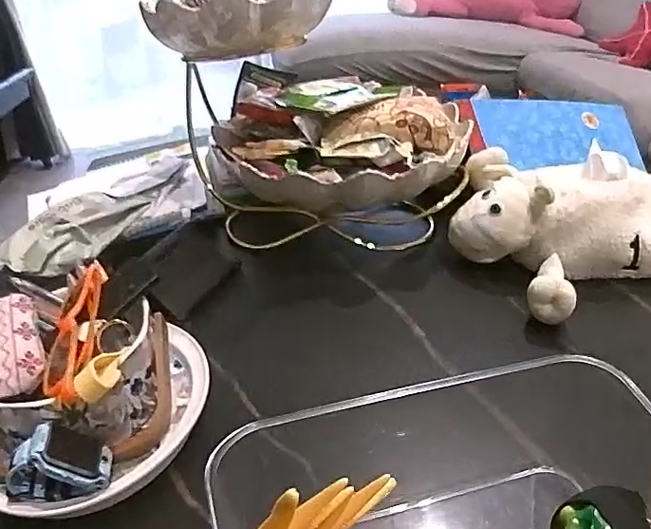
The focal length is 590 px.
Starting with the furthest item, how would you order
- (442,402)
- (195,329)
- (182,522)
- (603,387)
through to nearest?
(195,329), (442,402), (182,522), (603,387)

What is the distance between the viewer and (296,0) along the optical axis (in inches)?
20.32

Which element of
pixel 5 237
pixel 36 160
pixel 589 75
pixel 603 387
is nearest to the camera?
pixel 603 387

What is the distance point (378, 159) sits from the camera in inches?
22.12

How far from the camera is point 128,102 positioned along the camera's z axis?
8.462 feet

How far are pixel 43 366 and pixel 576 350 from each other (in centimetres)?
42.5

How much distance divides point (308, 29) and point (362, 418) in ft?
1.290

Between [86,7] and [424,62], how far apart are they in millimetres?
1523

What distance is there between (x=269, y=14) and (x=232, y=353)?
0.313 m

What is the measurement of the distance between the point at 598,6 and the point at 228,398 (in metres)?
2.410

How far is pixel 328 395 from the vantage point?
0.437 metres

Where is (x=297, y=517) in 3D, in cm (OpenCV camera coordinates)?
(-0.6, 4.8, 10.4)

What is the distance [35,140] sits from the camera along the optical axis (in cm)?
242.9

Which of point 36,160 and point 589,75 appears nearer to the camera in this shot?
point 589,75

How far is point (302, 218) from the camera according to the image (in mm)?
688

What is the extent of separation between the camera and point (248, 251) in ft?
2.122

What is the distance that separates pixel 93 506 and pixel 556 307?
39.8 centimetres

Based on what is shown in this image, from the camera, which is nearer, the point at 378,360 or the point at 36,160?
the point at 378,360

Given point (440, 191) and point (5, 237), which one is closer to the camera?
point (440, 191)

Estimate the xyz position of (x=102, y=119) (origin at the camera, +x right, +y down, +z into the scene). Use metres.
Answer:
(-1.028, -0.734, 2.569)

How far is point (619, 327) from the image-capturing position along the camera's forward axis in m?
0.499

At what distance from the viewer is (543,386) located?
1.070ft

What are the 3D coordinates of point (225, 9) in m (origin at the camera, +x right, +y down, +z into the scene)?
(-0.091, -0.238, 0.495)
